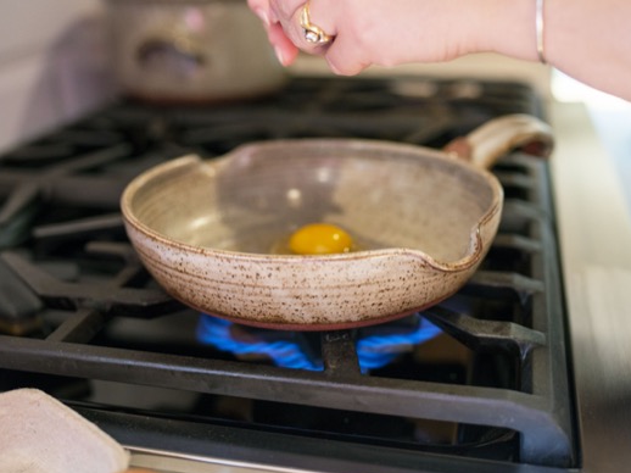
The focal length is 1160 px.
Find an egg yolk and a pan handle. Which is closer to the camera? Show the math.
Egg yolk: pixel (319, 240), depth: about 66.2 cm
Pan handle: pixel (503, 140), depth: about 75.1 cm
Compare the depths: 66.2 < 75.1
Closer: egg yolk
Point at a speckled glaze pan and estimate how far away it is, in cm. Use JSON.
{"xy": [338, 188], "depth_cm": 75.0}
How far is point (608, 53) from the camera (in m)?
0.56
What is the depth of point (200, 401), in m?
0.61
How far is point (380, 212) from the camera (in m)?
0.74
